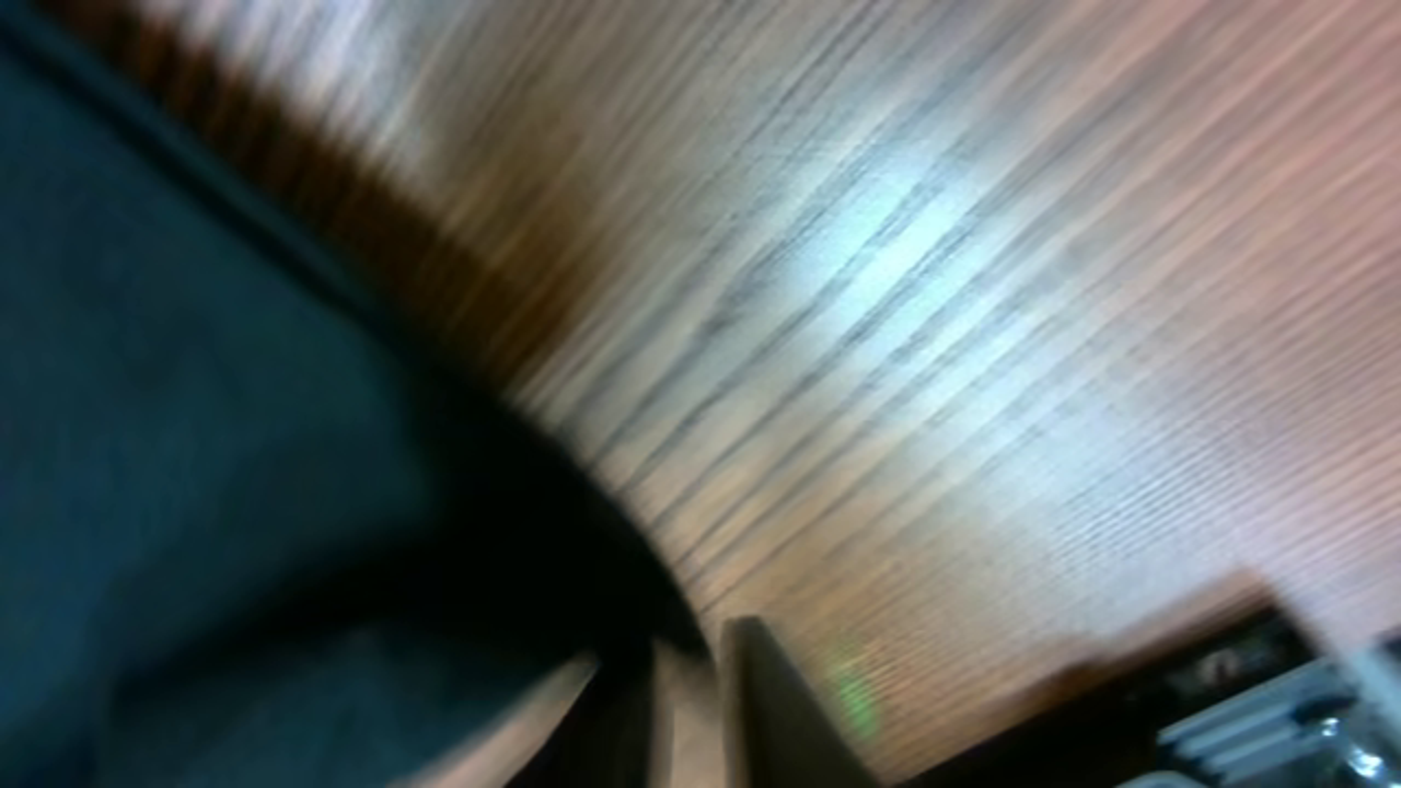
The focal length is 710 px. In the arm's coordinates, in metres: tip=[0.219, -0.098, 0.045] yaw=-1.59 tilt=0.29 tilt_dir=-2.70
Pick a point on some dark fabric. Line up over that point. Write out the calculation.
Dark fabric: at (314, 557)
Where the gripper would land: (657, 395)
Error right in the image: about -0.073 m
Error up in the image: about -0.034 m
Image right, in the arm's axes = (cos(yaw), sin(yaw)) = (cos(-1.59), sin(-1.59)) = (-0.019, -1.000)
Image up, in the arm's axes = (-sin(yaw), cos(yaw)) = (1.000, -0.019)
Move = error right * image right + error up * image up = -0.073 * (-0.019, -1.000) + (-0.034) * (1.000, -0.019) = (-0.033, 0.074) m
New position = tip + move = (0.219, -0.098) + (-0.033, 0.074) = (0.186, -0.024) m
Distance to move = sqrt((-0.033)^2 + 0.074^2) = 0.081 m
Already lined up (within 0.02 m)? 0.081 >= 0.02, so no
